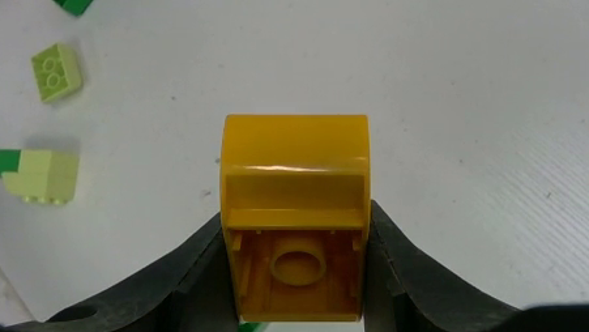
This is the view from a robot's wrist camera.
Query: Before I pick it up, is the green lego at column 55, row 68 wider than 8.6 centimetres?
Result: No
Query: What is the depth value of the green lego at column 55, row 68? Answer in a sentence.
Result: The distance from the camera to the green lego at column 55, row 68 comes out to 44.5 centimetres.
